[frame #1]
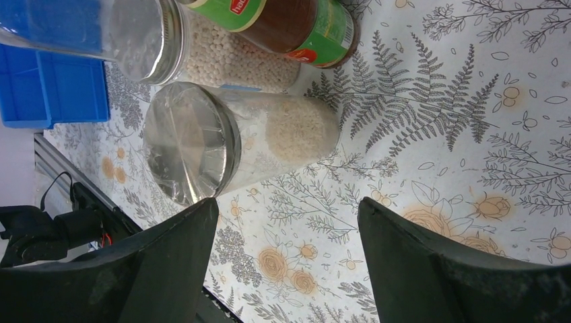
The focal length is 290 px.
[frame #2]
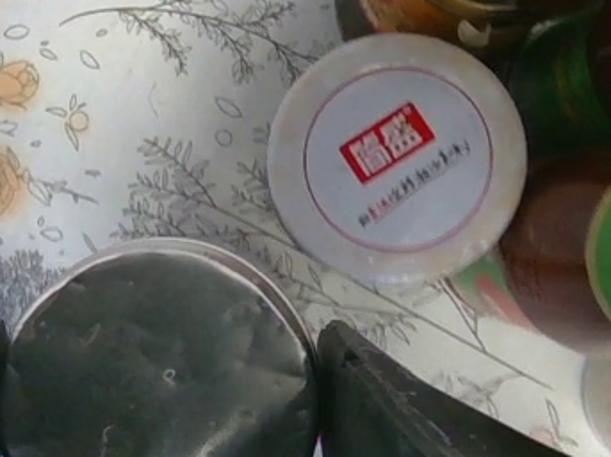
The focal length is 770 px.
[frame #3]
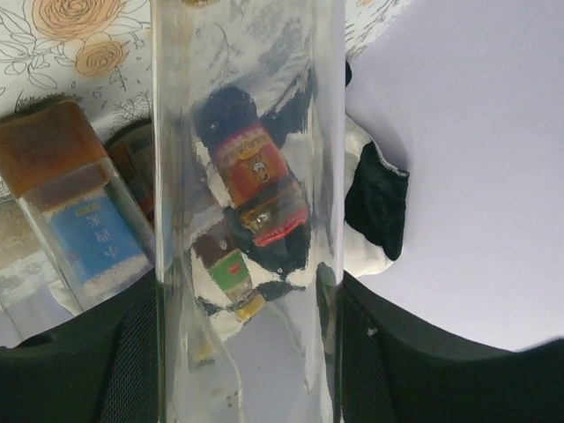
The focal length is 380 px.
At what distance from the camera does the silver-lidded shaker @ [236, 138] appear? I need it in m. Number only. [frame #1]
0.154
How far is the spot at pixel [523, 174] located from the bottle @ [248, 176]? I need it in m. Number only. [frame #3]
0.449
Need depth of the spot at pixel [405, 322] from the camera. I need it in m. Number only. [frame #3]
0.086
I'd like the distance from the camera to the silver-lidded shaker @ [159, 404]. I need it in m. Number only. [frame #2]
0.130
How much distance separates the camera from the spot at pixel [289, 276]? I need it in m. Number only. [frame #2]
0.287
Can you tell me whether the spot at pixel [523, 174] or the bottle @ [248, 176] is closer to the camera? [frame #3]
bottle @ [248, 176]
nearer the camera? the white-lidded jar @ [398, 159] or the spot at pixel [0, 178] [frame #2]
white-lidded jar @ [398, 159]
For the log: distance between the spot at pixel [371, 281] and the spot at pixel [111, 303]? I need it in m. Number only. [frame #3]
0.682
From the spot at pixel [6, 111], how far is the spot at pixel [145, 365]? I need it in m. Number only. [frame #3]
0.172
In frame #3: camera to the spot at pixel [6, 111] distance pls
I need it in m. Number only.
0.188
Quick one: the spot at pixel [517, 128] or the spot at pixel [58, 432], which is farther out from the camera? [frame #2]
spot at pixel [517, 128]
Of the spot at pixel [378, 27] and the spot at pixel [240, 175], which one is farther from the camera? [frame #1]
spot at pixel [378, 27]
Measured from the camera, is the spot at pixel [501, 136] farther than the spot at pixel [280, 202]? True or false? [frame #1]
False
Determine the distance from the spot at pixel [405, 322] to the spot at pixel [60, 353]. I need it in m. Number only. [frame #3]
0.069
